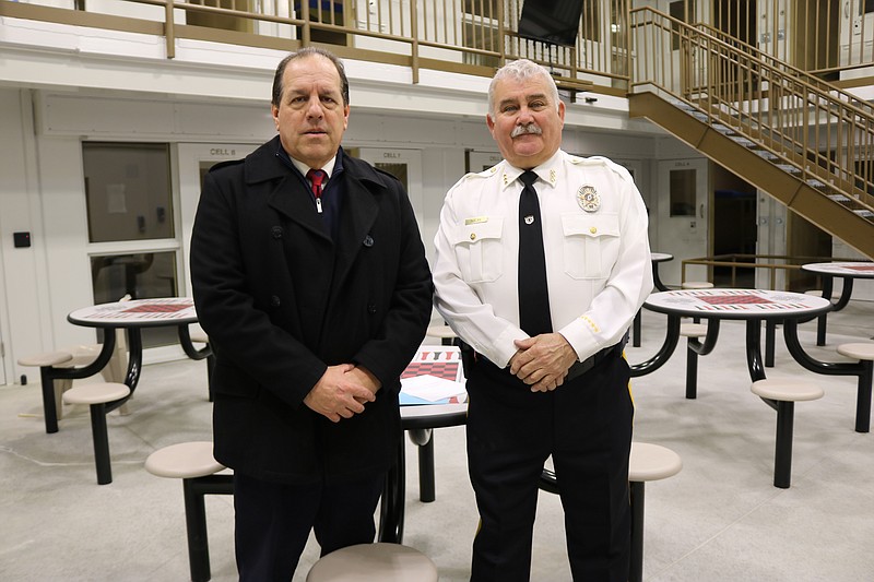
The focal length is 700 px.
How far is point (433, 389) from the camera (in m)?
2.40
